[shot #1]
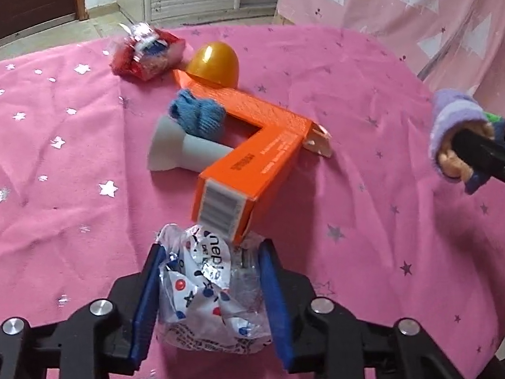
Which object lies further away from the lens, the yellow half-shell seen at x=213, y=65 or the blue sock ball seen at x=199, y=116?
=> the yellow half-shell
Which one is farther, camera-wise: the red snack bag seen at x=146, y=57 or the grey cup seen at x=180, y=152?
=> the red snack bag
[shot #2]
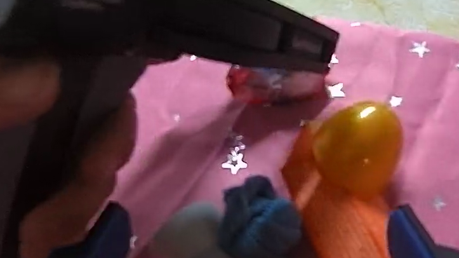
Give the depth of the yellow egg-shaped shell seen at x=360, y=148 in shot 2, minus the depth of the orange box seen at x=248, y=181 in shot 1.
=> 4.2 cm
